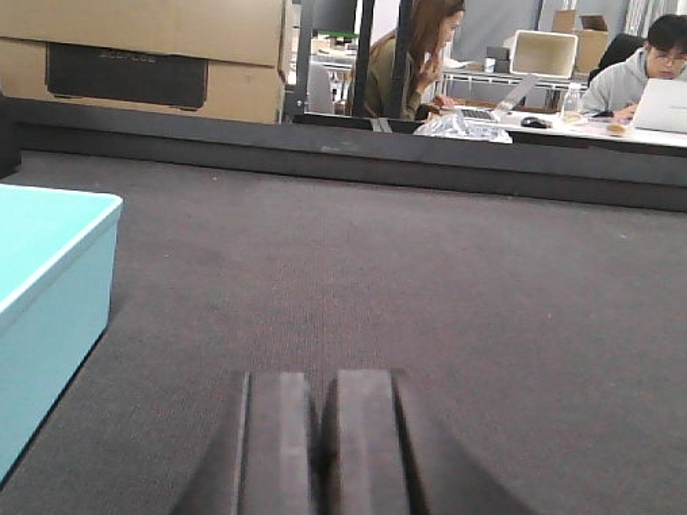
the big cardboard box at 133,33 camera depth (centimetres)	97.8
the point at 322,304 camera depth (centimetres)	59.5
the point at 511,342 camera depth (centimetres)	56.3
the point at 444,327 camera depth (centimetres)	57.8
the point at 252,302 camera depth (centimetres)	58.0
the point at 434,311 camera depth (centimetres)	60.7
